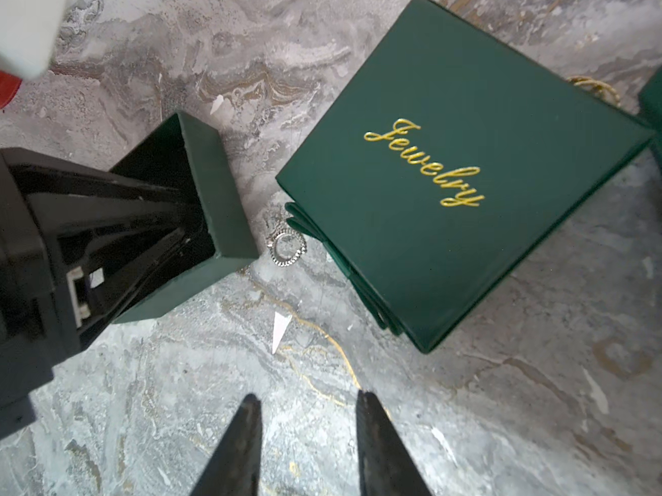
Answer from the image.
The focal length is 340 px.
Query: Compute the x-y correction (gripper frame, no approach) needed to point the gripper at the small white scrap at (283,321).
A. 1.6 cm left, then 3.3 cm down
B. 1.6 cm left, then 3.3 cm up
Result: A
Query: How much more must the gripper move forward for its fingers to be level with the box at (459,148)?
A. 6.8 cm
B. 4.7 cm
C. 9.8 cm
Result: B
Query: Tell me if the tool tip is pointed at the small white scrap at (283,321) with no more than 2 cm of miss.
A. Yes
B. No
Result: B
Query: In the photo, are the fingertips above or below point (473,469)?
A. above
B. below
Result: A
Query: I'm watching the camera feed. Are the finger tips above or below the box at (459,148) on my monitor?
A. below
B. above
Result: A
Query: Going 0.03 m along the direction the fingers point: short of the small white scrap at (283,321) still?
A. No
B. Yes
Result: B
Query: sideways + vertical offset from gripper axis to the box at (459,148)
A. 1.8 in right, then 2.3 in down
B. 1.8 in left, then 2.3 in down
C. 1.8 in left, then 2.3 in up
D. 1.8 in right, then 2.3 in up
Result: D
